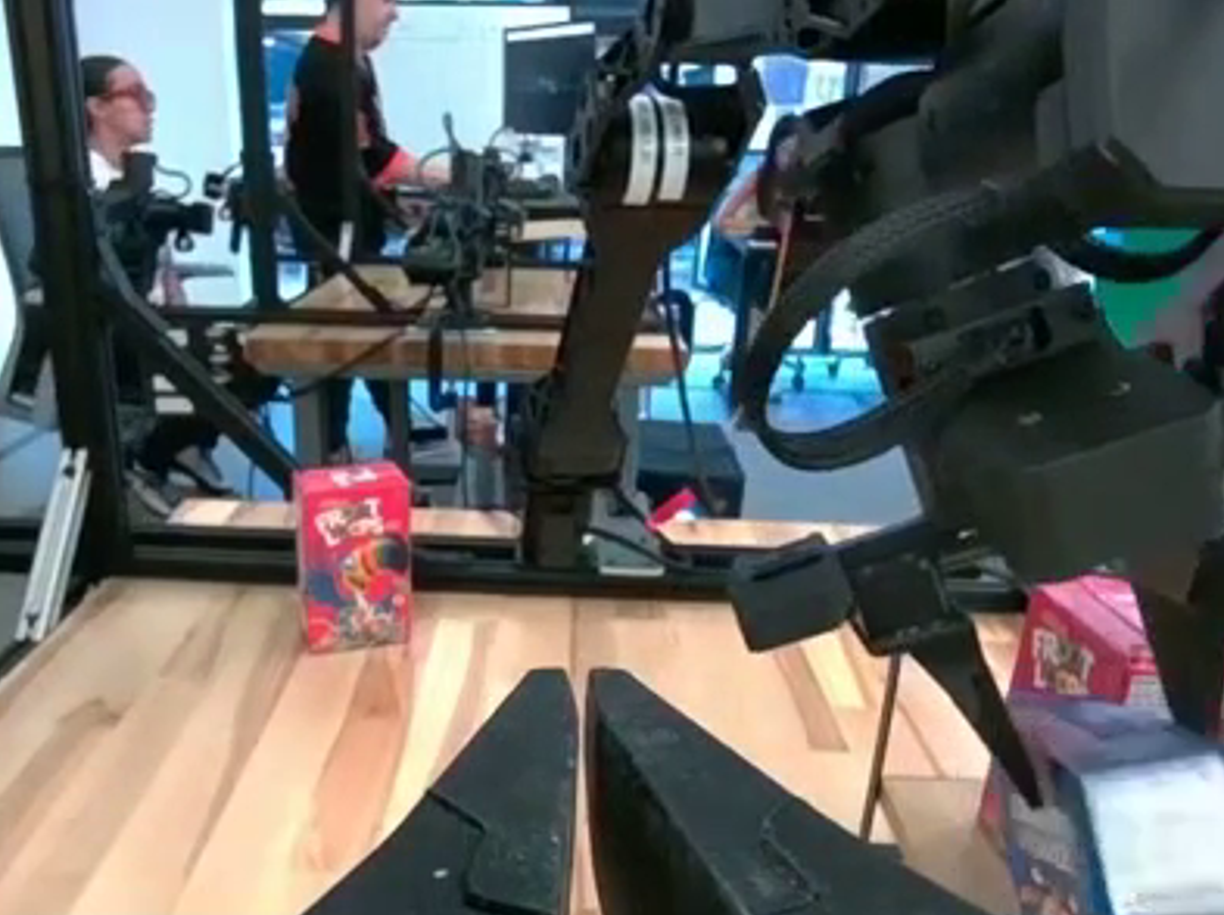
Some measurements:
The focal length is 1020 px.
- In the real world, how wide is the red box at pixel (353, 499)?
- 73 mm
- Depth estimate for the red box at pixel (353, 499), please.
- 663 mm
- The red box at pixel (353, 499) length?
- 131 mm
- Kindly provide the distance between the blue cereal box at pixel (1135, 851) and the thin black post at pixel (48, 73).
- 749 mm
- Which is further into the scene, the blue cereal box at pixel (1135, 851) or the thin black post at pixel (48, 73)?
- the thin black post
